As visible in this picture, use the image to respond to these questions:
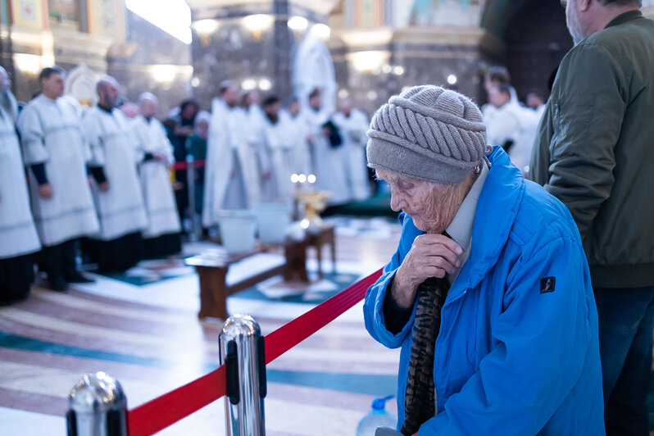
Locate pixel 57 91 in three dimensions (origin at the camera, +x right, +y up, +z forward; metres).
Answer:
(-2.47, 1.16, 5.34)

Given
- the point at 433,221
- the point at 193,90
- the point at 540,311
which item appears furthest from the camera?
the point at 193,90

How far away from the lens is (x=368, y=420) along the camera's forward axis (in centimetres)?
204

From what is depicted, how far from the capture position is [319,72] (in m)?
10.7

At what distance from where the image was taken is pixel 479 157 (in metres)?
1.33

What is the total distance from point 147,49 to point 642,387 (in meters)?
11.1

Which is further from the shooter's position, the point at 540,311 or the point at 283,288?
the point at 283,288

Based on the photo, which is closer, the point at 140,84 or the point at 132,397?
the point at 132,397

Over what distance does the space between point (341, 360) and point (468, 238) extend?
7.93ft

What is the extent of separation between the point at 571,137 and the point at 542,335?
854mm

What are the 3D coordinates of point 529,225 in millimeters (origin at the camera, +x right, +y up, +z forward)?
(449, -17, 1294)

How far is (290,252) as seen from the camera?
554cm

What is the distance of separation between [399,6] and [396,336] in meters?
11.8

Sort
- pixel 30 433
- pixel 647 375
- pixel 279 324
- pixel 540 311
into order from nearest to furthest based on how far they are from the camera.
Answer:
pixel 540 311
pixel 647 375
pixel 30 433
pixel 279 324

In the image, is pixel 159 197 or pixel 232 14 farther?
pixel 232 14

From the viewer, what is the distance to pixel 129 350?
3891 mm

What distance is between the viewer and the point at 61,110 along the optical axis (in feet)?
18.0

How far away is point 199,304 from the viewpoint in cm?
476

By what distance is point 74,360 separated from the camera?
3715mm

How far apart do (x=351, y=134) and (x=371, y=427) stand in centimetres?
914

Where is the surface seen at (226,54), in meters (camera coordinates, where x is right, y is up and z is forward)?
(-1.77, 2.88, 10.27)

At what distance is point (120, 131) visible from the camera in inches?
251

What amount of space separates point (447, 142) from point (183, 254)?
649cm
